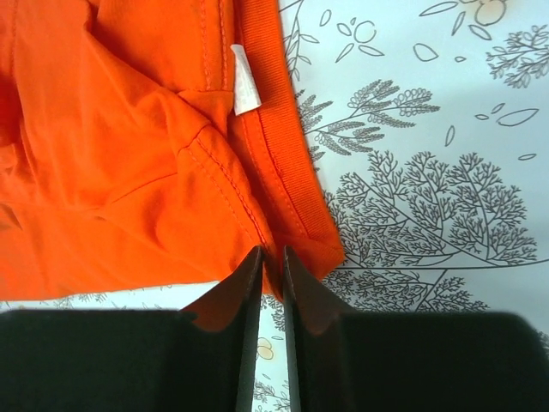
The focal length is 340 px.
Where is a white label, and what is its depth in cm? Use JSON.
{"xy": [246, 96], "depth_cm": 14.9}
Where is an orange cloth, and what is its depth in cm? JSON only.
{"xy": [135, 184], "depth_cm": 19.1}
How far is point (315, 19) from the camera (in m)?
0.136
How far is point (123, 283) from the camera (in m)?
0.232
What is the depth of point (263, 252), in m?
0.148
